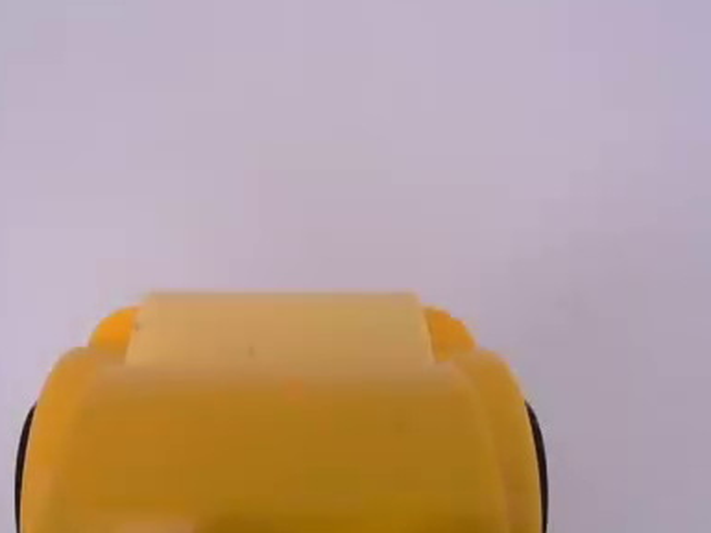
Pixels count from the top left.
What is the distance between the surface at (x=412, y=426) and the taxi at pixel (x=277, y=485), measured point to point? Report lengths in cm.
1.4 centimeters.

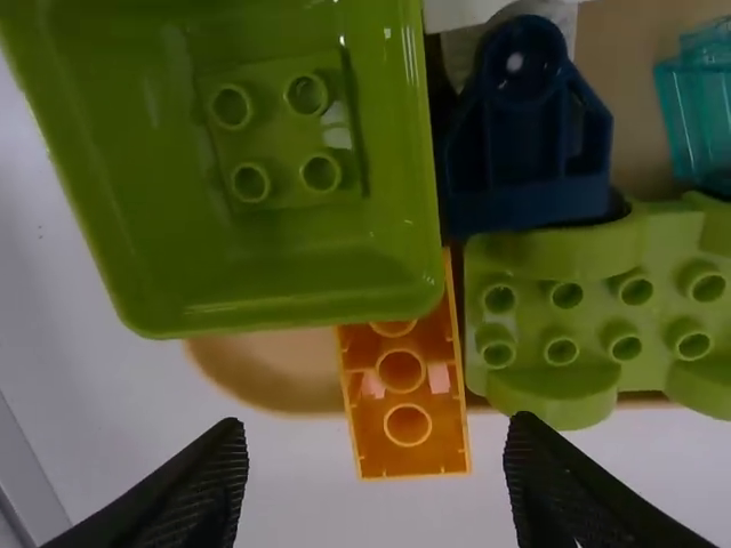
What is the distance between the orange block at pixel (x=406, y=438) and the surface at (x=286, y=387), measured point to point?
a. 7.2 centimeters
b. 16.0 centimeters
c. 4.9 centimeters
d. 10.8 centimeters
c

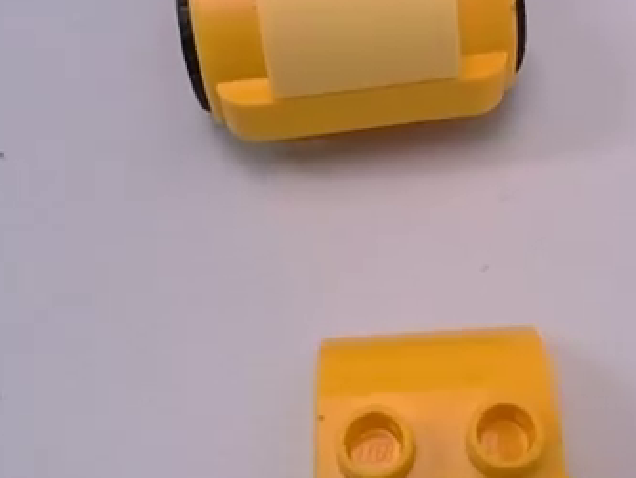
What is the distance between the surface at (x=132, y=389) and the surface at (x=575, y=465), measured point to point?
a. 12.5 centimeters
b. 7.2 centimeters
b

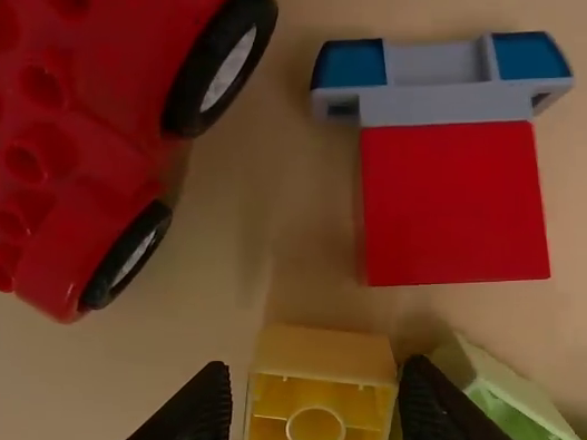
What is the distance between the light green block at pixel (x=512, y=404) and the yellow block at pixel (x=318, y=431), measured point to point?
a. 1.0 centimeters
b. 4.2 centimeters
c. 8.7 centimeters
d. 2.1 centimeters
b

